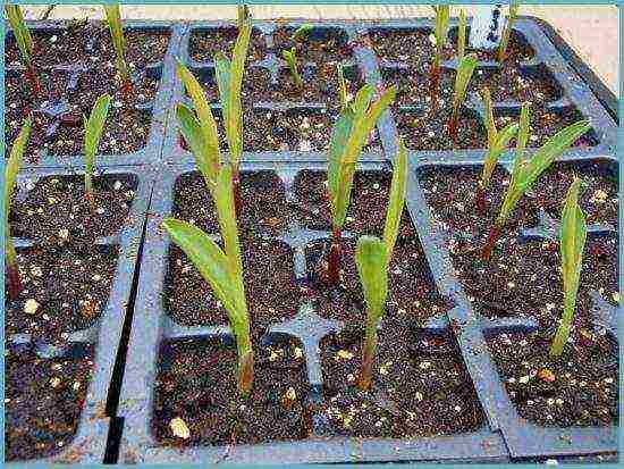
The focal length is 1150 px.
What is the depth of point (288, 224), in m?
0.44
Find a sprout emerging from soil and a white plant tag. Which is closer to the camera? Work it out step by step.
Sprout emerging from soil: at (378, 268), depth ≈ 34.1 cm
White plant tag: at (487, 26), depth ≈ 55.0 cm
Depths: 34.1 < 55.0
Closer to the camera: sprout emerging from soil
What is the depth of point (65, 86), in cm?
52.2
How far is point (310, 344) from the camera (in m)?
0.39
